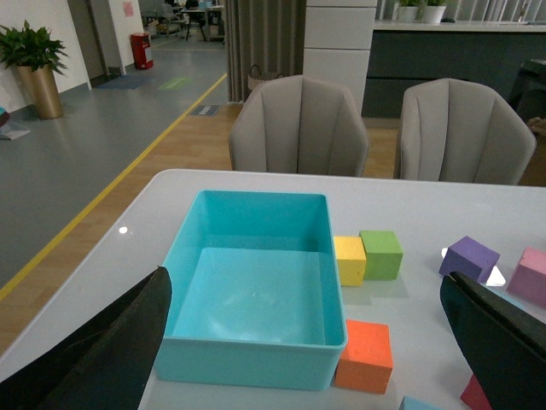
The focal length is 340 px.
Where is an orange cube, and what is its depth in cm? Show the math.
Position in the image: (364, 366)
Edges: (360, 390), (372, 323)
Span in the image = sqrt((372 - 360)^2 + (390 - 323)^2) = 68 px
Actual span: about 8.2 cm
Distance from the camera = focal length * actual span / span in the image = 340 * 8.2 / 68 = 41.0 cm
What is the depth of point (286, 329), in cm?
49.8
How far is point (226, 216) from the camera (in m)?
0.656
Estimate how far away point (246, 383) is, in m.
0.421
